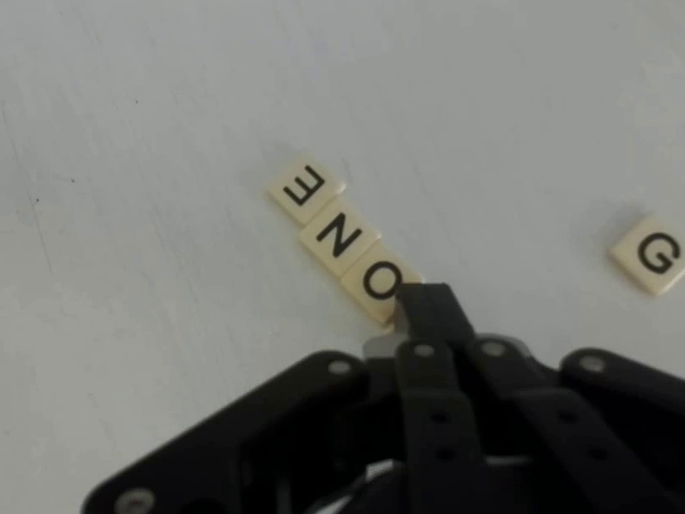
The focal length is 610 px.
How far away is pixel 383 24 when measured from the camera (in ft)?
0.659

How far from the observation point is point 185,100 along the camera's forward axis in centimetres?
20.0

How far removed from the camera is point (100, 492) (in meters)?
0.087

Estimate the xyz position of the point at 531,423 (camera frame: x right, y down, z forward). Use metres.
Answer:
(0.030, 0.027, 0.099)

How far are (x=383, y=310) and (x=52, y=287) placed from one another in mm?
106

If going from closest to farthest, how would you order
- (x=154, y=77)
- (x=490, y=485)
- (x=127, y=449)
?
(x=490, y=485) < (x=127, y=449) < (x=154, y=77)

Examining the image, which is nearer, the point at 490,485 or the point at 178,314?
the point at 490,485

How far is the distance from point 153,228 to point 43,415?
0.067 meters

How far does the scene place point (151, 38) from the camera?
0.205 m

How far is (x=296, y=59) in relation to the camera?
20.1 centimetres

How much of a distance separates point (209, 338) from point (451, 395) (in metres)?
0.100

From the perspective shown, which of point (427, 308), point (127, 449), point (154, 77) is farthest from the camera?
point (154, 77)

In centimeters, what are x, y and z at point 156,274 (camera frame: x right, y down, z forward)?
(-5.9, 0.6, 19.0)

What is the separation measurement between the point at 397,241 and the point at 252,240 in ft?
0.150

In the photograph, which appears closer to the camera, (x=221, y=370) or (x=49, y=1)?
(x=221, y=370)

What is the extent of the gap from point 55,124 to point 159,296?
0.231ft

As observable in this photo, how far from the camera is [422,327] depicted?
142 millimetres

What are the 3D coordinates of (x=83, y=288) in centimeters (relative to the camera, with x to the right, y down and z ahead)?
(-8.3, 1.0, 19.1)

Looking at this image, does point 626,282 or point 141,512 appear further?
point 626,282

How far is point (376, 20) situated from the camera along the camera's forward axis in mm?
201

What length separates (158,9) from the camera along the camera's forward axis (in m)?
0.207

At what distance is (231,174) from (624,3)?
138 mm

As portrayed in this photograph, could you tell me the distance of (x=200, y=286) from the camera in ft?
0.620
